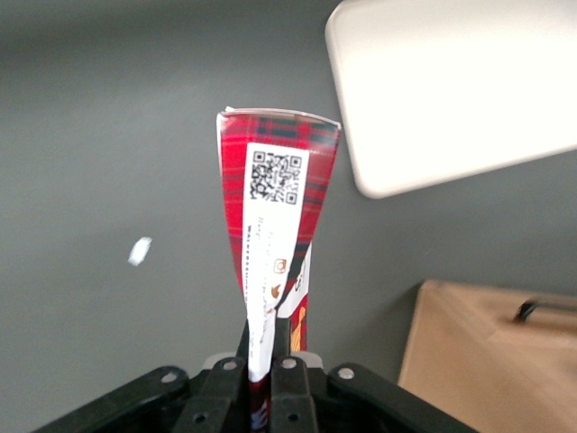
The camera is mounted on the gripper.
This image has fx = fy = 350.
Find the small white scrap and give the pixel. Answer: column 140, row 252
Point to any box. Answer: column 276, row 217
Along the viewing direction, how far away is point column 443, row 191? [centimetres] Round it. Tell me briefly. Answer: About 53 cm.
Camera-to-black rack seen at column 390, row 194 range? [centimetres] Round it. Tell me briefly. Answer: I don't see any black rack in this image.
